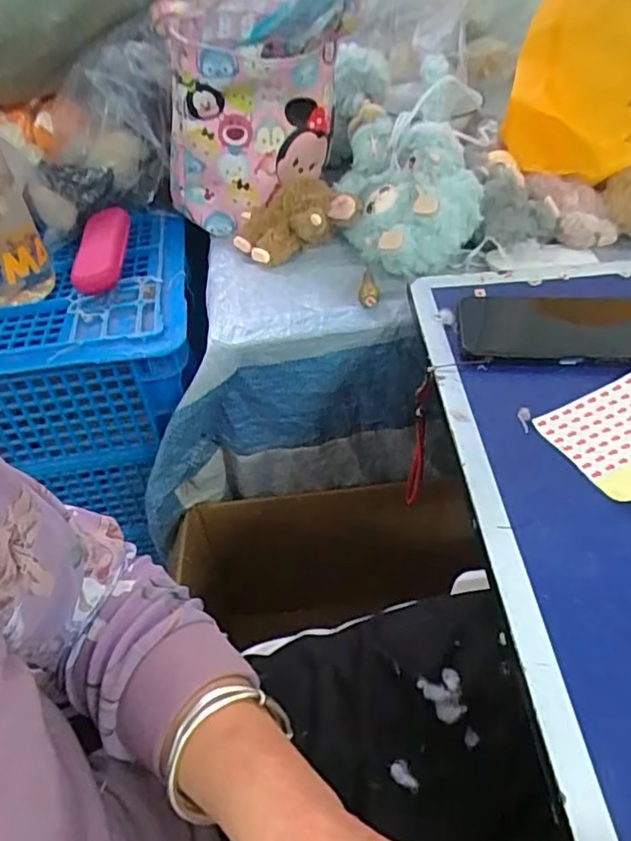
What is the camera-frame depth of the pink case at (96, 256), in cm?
65.4
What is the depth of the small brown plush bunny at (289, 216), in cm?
66.9
